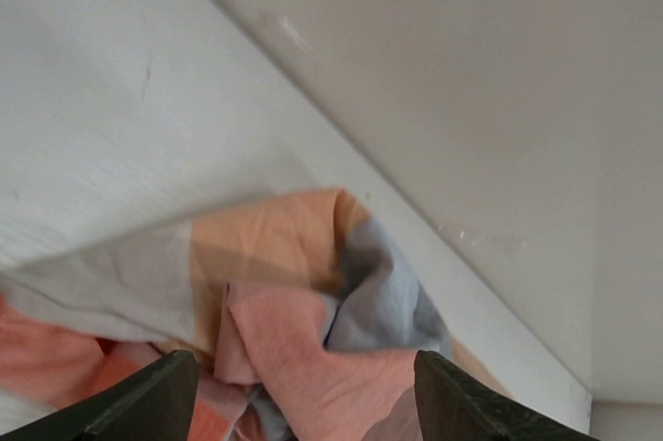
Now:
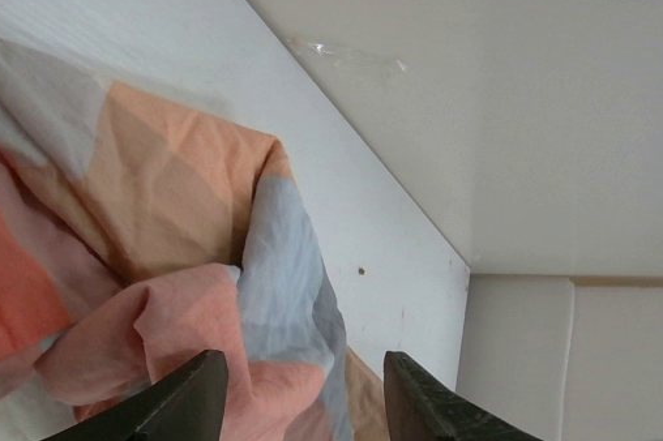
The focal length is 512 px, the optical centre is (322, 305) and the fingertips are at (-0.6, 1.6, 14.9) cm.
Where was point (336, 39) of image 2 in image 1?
[474, 229]
